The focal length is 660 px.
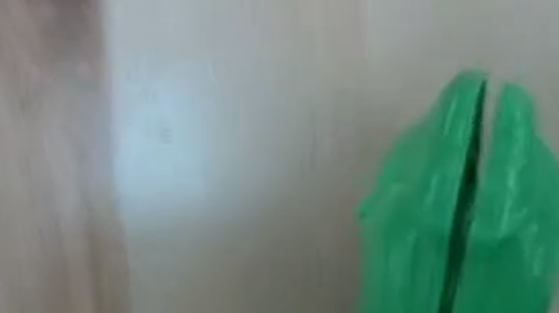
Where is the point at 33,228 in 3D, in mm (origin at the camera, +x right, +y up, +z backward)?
(-42, -13, -121)

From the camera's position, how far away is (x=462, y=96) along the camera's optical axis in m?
0.102

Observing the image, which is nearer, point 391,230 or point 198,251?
point 391,230

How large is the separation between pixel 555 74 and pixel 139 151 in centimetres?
7.3

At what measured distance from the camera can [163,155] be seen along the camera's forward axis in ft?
0.389

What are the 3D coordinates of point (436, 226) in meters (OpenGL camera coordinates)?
(0.023, -0.010, -0.094)

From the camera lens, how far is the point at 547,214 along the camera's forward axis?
0.312 ft

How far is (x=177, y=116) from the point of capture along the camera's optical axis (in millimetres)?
118

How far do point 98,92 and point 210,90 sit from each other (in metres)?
0.019

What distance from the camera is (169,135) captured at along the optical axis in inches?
4.65

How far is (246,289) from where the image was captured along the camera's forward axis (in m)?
0.118

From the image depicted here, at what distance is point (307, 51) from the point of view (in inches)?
4.55

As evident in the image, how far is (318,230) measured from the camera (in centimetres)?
11.6

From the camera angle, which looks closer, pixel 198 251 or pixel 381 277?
pixel 381 277

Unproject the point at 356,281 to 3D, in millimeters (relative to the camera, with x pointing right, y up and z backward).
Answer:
(14, -22, -116)

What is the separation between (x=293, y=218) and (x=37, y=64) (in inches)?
1.97

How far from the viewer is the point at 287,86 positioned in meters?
0.116

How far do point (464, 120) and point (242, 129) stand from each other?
3.8 centimetres

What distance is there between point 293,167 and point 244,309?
0.027 metres

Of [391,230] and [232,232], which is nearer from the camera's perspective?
[391,230]

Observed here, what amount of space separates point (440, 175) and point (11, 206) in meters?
0.074
